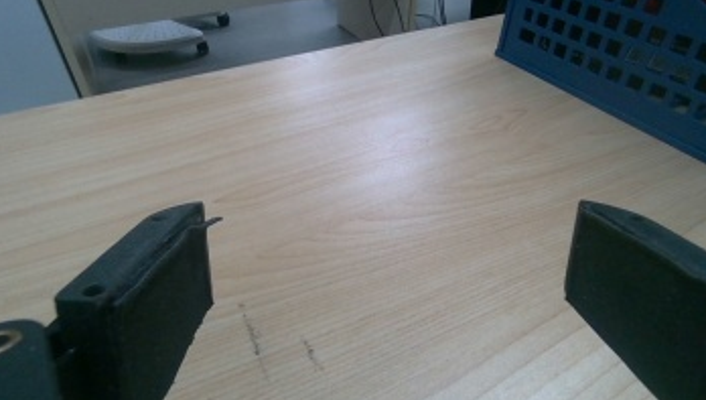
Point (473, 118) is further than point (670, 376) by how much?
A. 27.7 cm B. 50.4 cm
A
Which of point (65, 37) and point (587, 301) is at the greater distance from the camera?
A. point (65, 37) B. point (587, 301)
A
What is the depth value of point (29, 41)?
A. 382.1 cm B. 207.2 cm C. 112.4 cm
C
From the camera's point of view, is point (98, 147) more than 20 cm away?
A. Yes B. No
A
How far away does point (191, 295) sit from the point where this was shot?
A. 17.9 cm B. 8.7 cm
B
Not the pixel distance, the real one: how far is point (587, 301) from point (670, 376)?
2.2 cm
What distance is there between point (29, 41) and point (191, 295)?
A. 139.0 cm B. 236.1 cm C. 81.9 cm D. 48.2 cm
A
